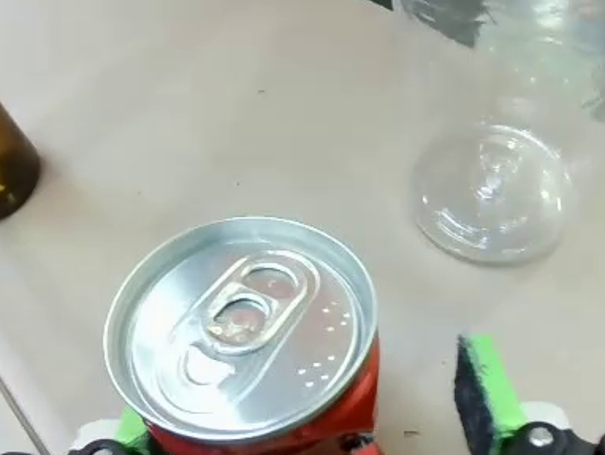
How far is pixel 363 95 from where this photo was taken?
11.65 inches

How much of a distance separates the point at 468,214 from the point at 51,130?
0.24 m

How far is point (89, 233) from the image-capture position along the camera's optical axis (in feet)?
0.91

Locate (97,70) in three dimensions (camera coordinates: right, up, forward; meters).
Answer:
(-0.133, 0.100, 0.346)

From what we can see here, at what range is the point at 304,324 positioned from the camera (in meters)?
0.10

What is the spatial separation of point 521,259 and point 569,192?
0.04 m

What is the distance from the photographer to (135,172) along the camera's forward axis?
0.29 metres

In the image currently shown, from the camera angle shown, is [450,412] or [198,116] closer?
[450,412]

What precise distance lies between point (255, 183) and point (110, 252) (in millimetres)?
79

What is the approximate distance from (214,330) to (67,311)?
17.8cm

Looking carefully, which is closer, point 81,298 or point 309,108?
point 81,298

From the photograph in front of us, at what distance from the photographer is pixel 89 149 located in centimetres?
30.8

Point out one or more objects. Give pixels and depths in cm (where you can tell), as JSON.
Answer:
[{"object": "upright clear plastic bottle", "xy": [526, 24]}, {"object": "shiny red can", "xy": [247, 355], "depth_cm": 10.2}]

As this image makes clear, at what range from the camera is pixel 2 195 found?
280mm

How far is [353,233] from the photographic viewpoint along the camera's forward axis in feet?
0.83

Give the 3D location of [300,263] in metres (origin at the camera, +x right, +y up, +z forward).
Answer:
(0.000, -0.007, 0.113)

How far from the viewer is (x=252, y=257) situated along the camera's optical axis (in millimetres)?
115
